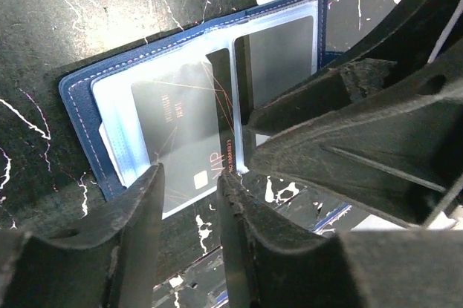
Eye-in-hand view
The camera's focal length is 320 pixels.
**Does the gripper's pointing line pass within 1 centimeter of the navy bifold card holder at (160,100)?**
no

**Does the thin dark credit card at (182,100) sit farther than 2.3 centimeters from the gripper's aim axis?**
no

